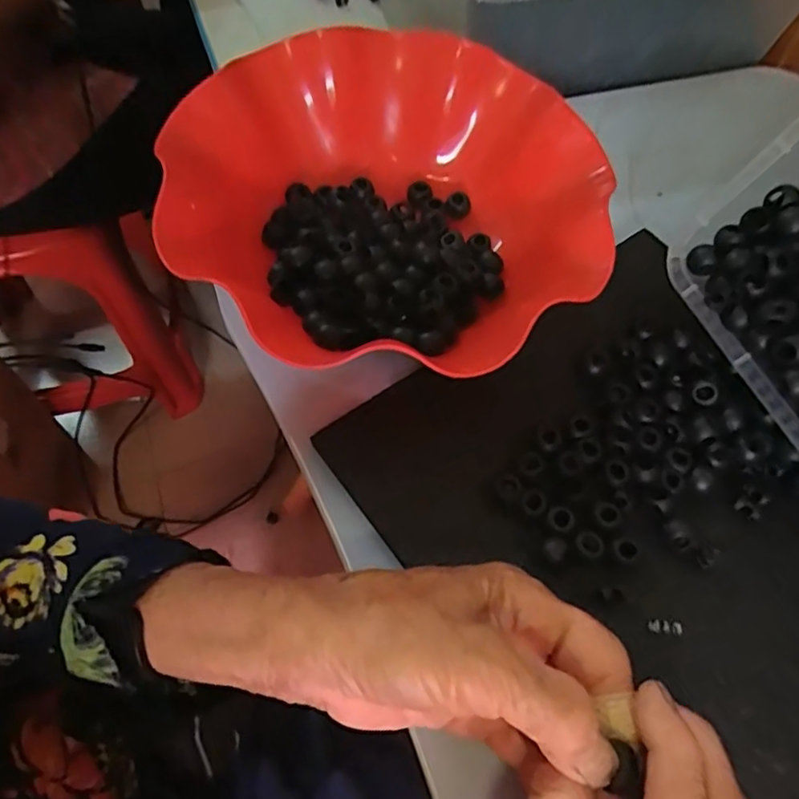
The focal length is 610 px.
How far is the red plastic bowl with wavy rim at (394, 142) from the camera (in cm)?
32.6
